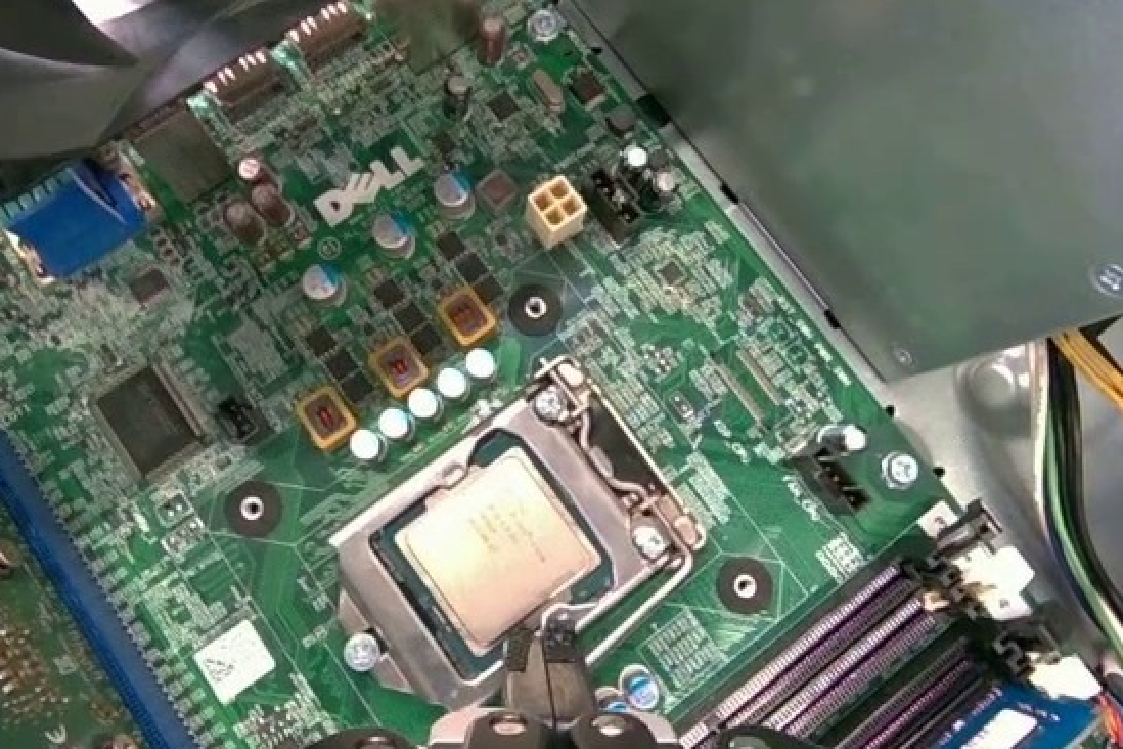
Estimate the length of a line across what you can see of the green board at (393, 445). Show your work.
True span: about 16.1 cm
Edge pixels: (143, 645), (708, 195)
Apparent span = sqrt((708 - 143)^2 + (645 - 195)^2) = 722 px
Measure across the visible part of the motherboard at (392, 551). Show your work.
True span: about 16.5 cm
Edge pixels: (141, 730), (775, 280)
Apparent span = sqrt((775 - 141)^2 + (730 - 280)^2) = 777 px
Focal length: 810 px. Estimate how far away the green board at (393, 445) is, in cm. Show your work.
Depth = focal length * true span / apparent span = 810 * 16.1 / 722 = 18.1 cm
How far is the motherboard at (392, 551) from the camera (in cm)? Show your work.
Depth = focal length * true span / apparent span = 810 * 16.5 / 777 = 17.2 cm
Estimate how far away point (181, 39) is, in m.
0.138
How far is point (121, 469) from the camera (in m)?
0.176
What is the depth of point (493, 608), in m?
0.167
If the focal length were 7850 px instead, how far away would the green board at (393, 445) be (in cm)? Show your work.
Depth = focal length * true span / apparent span = 7850 * 16.1 / 722 = 175.0 cm
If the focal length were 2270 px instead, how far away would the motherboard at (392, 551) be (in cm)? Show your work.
Depth = focal length * true span / apparent span = 2270 * 16.5 / 777 = 48.2 cm
